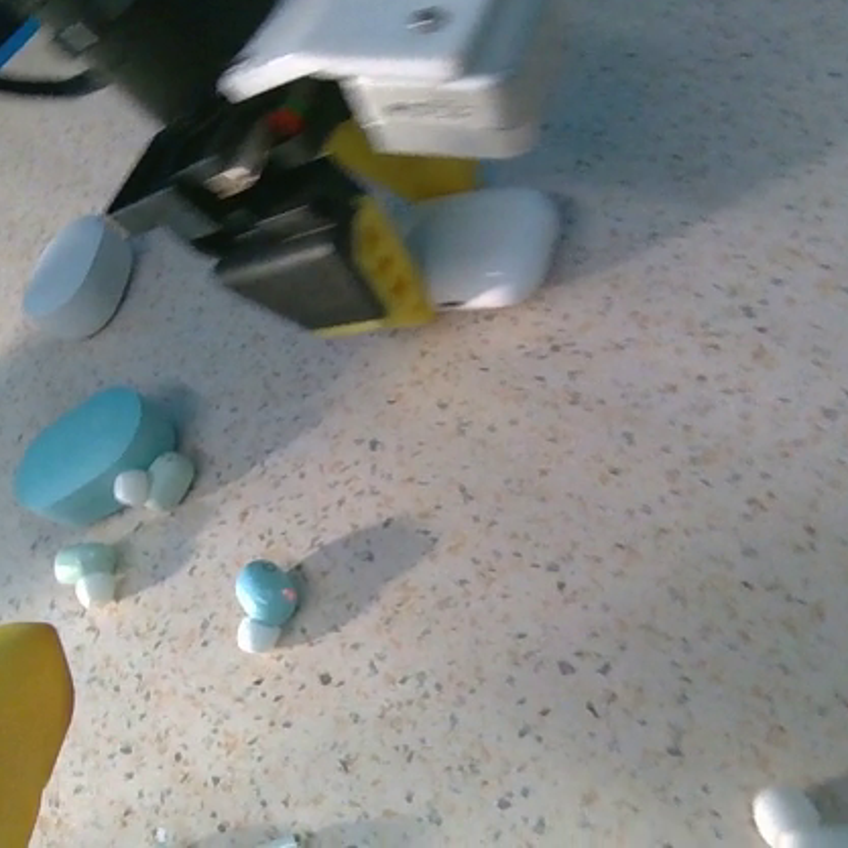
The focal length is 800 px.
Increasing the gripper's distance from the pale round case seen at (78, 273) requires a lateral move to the right.
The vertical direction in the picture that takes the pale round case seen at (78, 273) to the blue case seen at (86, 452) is down.
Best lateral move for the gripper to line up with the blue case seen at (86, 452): left.
